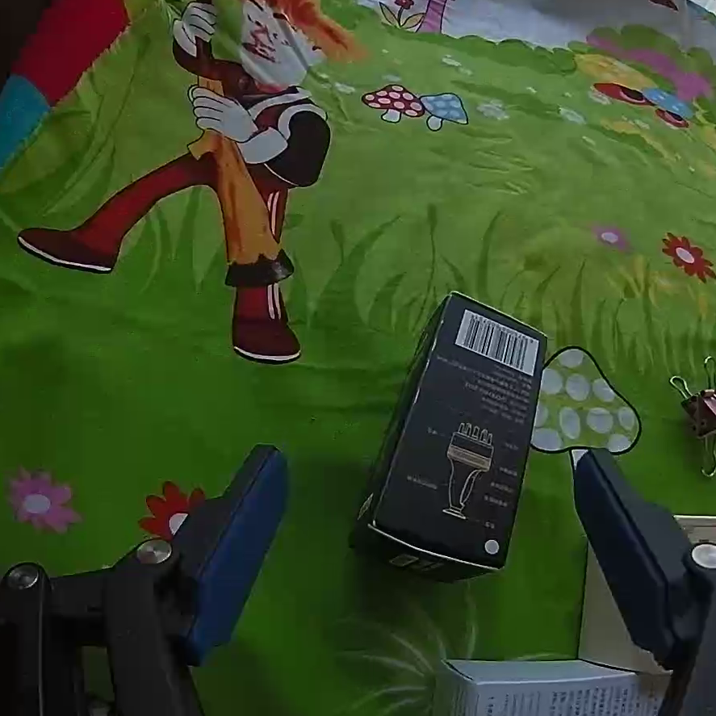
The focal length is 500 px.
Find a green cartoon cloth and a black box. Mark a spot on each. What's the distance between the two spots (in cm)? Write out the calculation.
Green cartoon cloth: pixel (278, 140), depth ≈ 23.9 cm
Black box: pixel (444, 489), depth ≈ 12.9 cm
Gap in the image plane ≈ 16.2 cm
Depth gap = 23.9 − 12.9 = 11.0 cm
Straight-line distance = √(gap in the image plane² + depth gap²) = √(16.2² + 11.0²) = 19.6 cm
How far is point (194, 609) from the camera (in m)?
0.064
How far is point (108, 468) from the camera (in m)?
0.127
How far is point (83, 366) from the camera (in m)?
0.135
